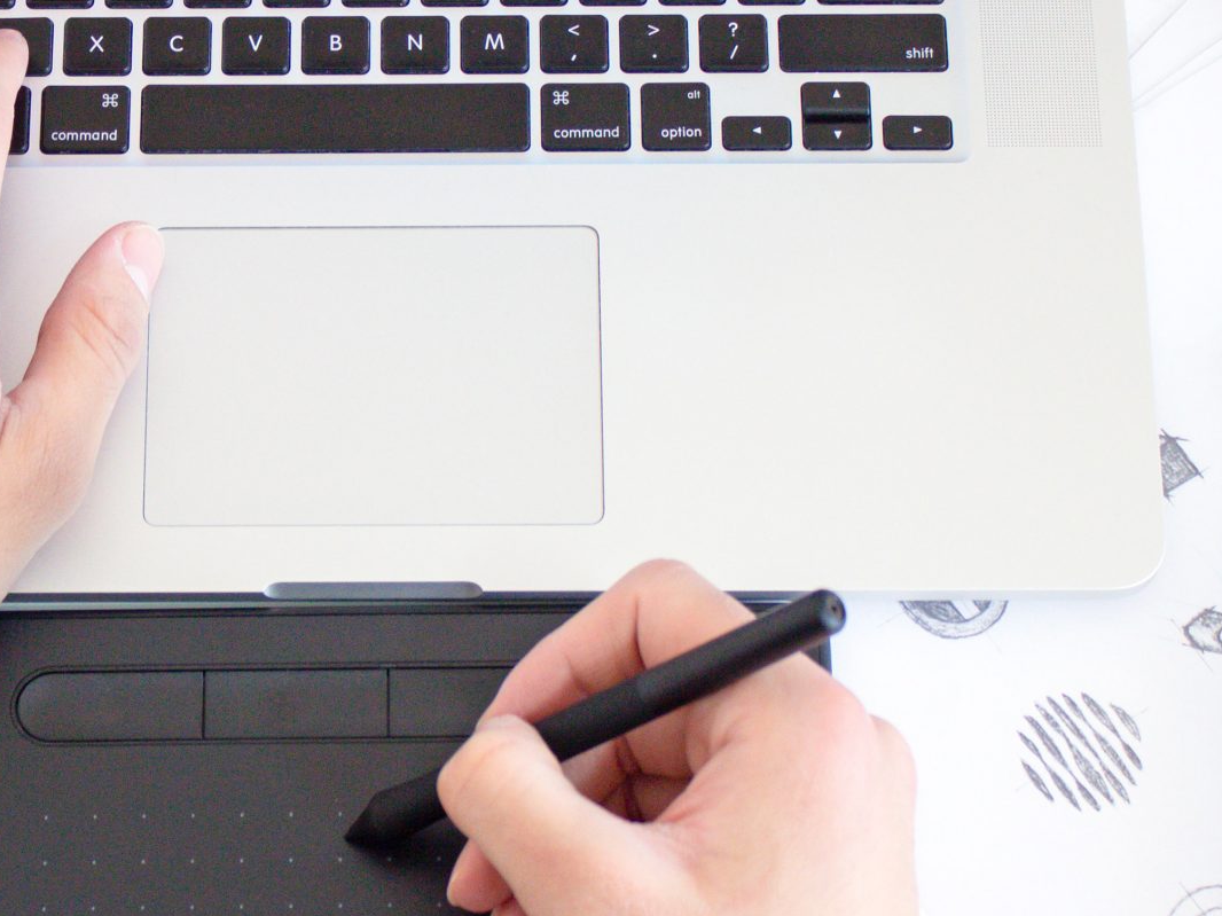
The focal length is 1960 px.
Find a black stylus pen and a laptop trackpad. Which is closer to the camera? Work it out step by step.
Black stylus pen: at (625, 706), depth ≈ 38.0 cm
Laptop trackpad: at (375, 381), depth ≈ 49.5 cm
Compare the depths: 38.0 < 49.5
Closer: black stylus pen
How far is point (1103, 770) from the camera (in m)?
0.485
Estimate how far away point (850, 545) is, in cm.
48.4
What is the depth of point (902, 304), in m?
0.499
